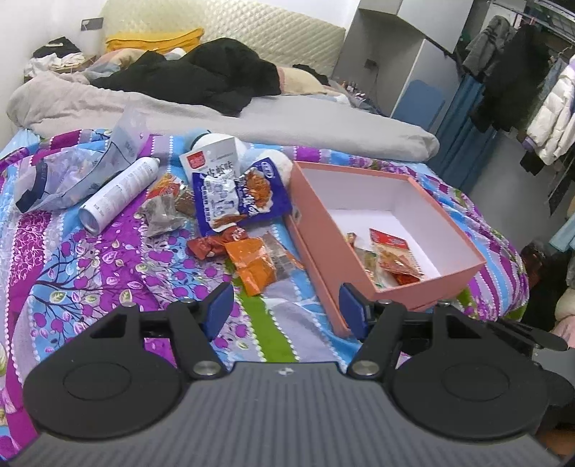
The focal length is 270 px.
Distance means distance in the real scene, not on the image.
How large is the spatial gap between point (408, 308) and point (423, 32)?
2.082 m

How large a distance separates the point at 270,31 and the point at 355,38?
2.494 feet

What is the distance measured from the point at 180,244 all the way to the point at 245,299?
0.487 feet

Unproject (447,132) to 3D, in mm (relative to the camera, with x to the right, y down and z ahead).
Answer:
(1594, -930, 2219)

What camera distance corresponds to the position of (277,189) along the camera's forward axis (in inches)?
19.80

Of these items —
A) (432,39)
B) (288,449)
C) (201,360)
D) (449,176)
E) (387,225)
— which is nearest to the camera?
(288,449)

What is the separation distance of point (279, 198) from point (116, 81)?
653 millimetres

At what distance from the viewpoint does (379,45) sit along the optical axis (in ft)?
6.181

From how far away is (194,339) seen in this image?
0.072 metres

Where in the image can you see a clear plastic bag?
[72, 172]

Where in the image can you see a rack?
[531,93]

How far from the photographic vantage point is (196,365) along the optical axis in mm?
60

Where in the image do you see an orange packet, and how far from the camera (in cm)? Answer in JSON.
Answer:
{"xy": [251, 266], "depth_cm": 40.8}

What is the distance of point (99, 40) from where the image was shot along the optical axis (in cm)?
115.9

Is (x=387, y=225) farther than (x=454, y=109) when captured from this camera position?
No

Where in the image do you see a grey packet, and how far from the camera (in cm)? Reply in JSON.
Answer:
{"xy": [161, 215], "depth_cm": 41.5}

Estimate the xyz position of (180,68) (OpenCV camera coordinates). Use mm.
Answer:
(-331, -490, 685)

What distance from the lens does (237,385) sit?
0.053m

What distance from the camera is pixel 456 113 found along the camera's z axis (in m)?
2.082

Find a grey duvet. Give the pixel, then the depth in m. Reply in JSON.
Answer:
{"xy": [251, 121], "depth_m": 0.735}

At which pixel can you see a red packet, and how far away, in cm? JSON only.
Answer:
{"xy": [212, 244], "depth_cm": 42.1}

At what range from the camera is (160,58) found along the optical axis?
0.747m

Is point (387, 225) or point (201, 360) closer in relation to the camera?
point (201, 360)
